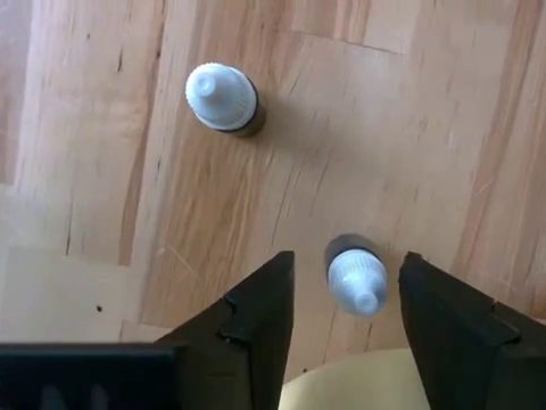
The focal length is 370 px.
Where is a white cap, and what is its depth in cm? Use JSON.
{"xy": [220, 89], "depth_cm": 9.0}
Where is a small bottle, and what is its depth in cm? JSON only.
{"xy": [356, 269], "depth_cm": 10.2}
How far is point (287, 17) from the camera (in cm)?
13.0
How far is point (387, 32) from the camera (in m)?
0.132
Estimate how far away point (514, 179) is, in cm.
13.9
